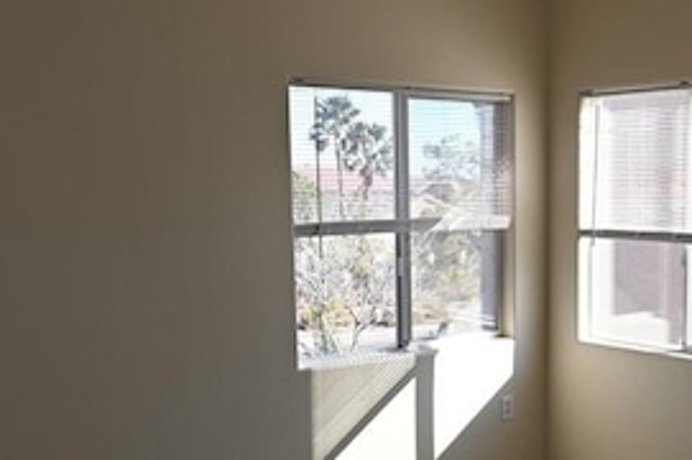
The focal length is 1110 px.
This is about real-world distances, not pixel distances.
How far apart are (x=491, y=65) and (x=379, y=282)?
3.37ft

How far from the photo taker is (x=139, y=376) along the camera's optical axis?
387 centimetres

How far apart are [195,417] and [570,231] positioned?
70.8 inches

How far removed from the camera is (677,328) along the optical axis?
433 centimetres

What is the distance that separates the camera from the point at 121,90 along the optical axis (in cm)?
380

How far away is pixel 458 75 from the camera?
456 centimetres

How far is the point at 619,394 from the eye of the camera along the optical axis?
4.55 m

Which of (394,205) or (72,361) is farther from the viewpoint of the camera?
(394,205)

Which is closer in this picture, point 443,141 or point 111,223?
point 111,223

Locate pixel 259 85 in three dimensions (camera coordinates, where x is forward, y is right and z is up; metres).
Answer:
(4.07, -0.29, 0.50)

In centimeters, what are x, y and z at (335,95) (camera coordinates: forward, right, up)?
(430, -3, 50)

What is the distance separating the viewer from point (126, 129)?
381 centimetres

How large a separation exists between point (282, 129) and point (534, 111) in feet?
4.09

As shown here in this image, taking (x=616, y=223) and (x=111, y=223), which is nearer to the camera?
(x=111, y=223)

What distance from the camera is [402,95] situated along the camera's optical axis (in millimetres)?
4452

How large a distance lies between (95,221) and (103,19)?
64 cm

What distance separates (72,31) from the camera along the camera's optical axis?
3.72m

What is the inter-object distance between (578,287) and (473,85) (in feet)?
3.19

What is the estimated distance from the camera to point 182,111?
12.9ft

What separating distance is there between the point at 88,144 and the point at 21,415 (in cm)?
88

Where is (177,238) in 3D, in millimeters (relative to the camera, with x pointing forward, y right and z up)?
(3923, -563, -37)
